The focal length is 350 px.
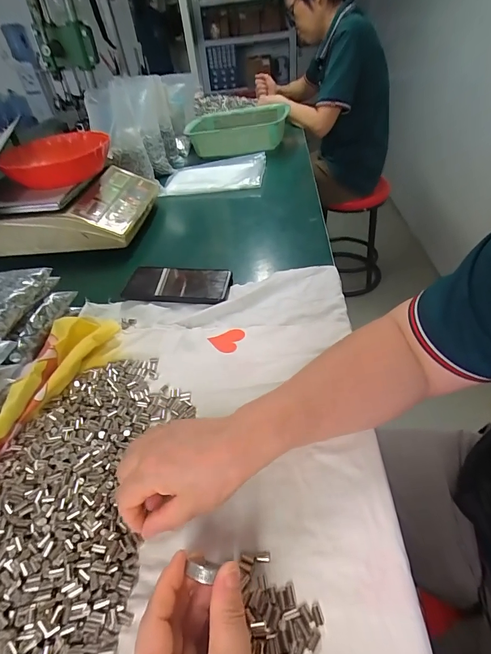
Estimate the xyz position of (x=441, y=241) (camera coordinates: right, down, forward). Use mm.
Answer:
(1036, -453, 1828)

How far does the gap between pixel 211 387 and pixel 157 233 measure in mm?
501

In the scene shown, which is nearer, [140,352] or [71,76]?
[140,352]

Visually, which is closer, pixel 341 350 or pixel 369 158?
pixel 341 350

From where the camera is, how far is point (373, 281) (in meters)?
1.699

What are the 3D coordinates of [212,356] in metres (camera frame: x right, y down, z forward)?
(-0.041, 0.036, 0.433)

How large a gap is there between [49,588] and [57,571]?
0.035 feet

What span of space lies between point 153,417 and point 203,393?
0.192 ft

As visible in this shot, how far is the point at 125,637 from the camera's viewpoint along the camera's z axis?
0.242 metres

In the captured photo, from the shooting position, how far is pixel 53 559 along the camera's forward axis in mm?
265

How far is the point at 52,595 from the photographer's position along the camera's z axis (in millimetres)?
253

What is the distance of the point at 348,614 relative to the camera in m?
0.237

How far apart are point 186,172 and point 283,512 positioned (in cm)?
82.8

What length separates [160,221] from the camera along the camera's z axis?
0.820 metres

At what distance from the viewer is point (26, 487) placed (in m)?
0.308

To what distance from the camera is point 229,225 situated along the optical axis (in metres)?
0.748

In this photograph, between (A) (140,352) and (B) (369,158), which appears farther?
(B) (369,158)

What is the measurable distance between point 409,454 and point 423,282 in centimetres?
164.6

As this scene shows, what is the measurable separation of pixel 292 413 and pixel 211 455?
2.83 inches

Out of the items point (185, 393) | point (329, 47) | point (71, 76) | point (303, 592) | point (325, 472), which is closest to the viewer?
point (303, 592)

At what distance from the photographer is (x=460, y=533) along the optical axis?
40.8cm

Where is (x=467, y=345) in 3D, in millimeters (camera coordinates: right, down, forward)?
(178, 15, 278)

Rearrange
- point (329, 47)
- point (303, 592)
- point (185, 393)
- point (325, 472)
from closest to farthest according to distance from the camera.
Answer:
point (303, 592)
point (325, 472)
point (185, 393)
point (329, 47)
